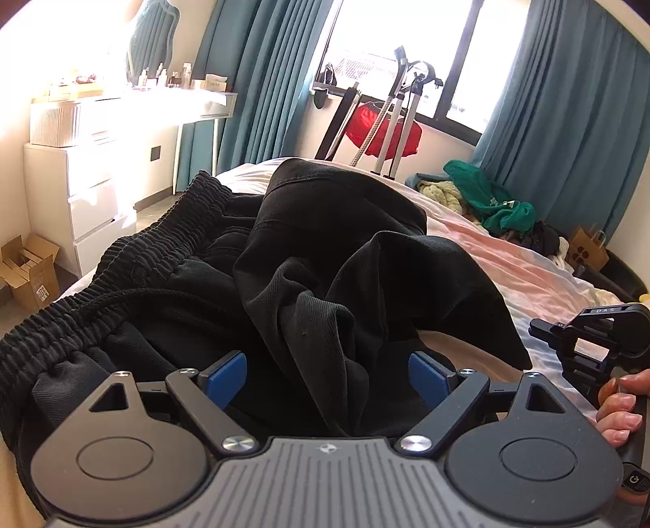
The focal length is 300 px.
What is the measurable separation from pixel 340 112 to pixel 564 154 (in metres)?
1.512

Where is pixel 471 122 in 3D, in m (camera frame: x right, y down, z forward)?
(0.911, -1.031, 1.590)

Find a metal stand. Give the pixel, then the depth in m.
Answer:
(391, 127), 1.226 m

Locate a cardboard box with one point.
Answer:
(29, 272)

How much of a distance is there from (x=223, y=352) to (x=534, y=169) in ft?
6.575

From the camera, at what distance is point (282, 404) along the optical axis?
19.1 cm

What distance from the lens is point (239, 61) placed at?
4.799ft

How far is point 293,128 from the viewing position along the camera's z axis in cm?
166.1

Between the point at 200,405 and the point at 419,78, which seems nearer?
the point at 200,405

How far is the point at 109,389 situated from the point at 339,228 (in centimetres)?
22.8

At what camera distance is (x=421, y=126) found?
165.8 centimetres

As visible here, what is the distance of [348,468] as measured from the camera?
53 millimetres

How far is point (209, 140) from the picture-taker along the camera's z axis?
168.2 centimetres

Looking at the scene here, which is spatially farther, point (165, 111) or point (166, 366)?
point (165, 111)

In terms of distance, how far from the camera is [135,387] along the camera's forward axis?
0.077 meters

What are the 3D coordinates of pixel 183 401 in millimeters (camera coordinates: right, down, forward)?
(-42, 34, 76)

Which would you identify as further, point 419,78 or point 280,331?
point 419,78

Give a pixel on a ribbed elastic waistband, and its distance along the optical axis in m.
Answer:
(122, 276), 0.204 m

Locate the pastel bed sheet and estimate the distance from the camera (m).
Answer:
(524, 264), 0.644 m

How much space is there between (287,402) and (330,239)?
0.145 m

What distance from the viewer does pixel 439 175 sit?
159.8 cm
